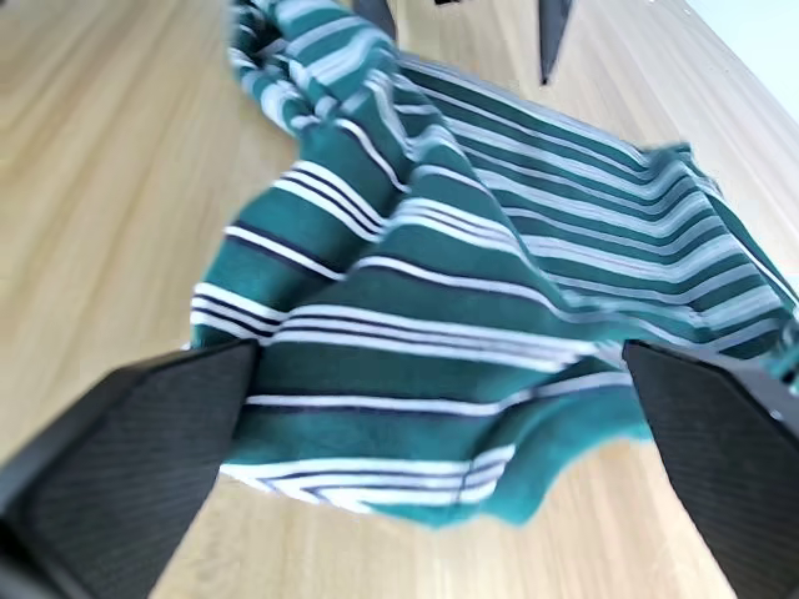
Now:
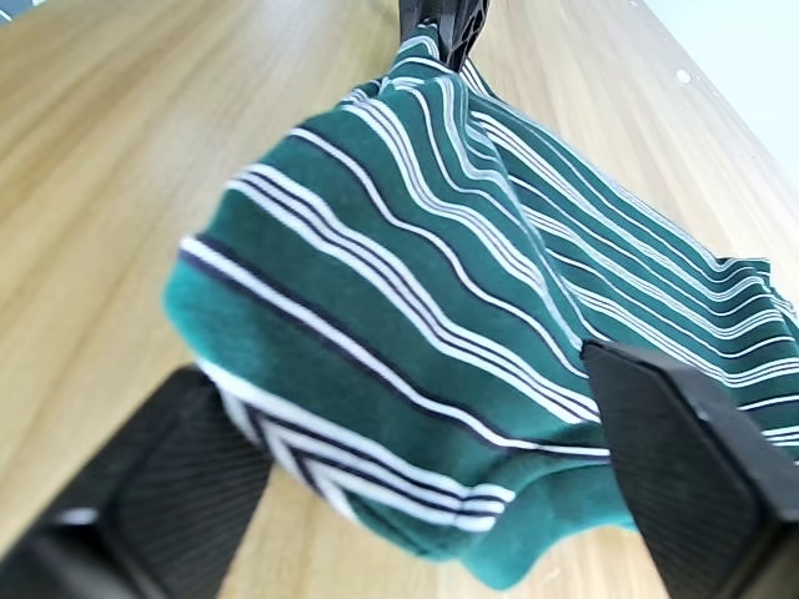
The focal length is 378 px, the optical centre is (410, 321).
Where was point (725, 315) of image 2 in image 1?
[663, 218]
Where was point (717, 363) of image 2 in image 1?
[652, 258]
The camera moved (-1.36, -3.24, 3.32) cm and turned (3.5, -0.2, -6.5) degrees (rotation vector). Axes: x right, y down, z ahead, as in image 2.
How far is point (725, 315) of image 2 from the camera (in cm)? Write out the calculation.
In image 1: (663, 218)
Lens distortion: small
Without the rotation = (663, 218) rotated by (-3.5, 0.2, 6.5) degrees = (670, 271)
Disparity in x = 670 − 725 = -55 px
Pixels from centre = 670 − 410 = 260 px
Depth = (focal length × move right − pixels from centre × move ahead) / disparity = (378 × (-1.36) − 260 × 3.32) / (-55) = (-514.08 − 863.2) / (-55) = -1377.28 / (-55) = 25.0 cm
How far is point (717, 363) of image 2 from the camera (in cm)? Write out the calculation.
In image 1: (652, 258)
Lens distortion: small
Without the rotation = (652, 258) rotated by (-3.5, 0.2, 6.5) degrees = (657, 309)
Disparity in x = 657 − 717 = -60 px
Pixels from centre = 657 − 410 = 247 px
Depth = (focal length × move right − pixels from centre × move ahead) / disparity = (378 × (-1.36) − 247 × 3.32) / (-60) = (-514.08 − 820.04) / (-60) = -1334.12 / (-60) = 22.2 cm
